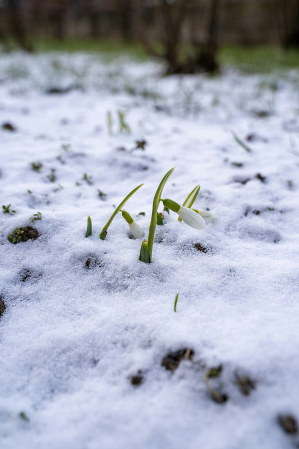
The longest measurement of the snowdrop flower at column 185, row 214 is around 0.03 metres.
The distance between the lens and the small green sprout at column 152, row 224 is 0.27 metres.
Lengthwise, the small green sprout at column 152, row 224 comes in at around 0.07 metres.
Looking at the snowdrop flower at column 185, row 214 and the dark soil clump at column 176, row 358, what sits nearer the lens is the dark soil clump.
